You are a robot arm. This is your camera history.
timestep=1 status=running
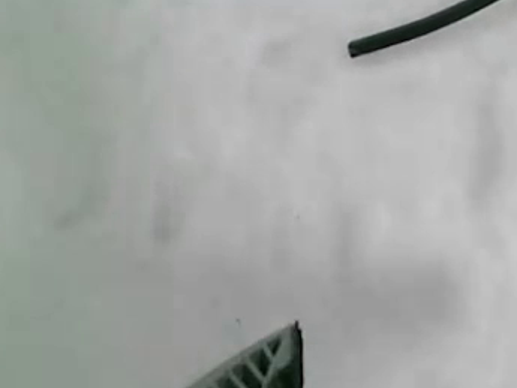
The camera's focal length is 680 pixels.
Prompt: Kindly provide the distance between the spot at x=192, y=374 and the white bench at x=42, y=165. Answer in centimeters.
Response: 6.7

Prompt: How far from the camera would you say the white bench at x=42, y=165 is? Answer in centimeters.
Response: 18.4

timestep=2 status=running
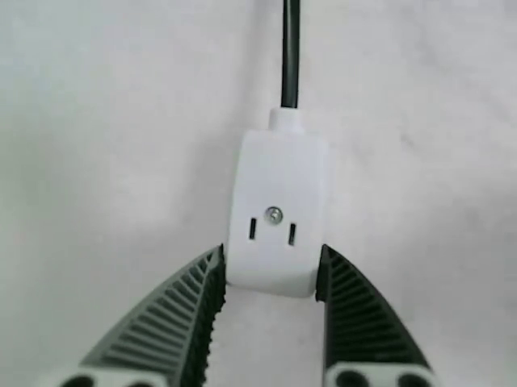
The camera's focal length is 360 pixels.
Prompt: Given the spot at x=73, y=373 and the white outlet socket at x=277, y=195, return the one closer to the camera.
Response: spot at x=73, y=373

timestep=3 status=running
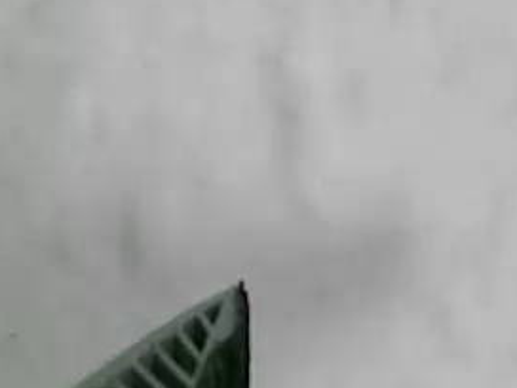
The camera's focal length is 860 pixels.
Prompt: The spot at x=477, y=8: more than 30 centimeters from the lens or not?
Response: nope

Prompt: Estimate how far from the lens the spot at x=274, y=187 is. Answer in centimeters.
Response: 17.0

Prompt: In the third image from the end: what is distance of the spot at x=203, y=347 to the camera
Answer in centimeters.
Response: 16.5

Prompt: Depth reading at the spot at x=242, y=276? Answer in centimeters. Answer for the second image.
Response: 11.0

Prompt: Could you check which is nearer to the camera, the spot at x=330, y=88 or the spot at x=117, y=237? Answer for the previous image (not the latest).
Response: spot at x=330, y=88

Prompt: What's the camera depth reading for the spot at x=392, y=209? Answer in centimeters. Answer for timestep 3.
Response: 16.6

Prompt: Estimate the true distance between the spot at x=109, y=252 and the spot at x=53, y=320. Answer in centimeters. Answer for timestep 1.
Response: 2.3

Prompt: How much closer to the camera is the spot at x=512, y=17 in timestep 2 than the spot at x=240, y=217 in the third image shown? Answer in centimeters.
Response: 4.6

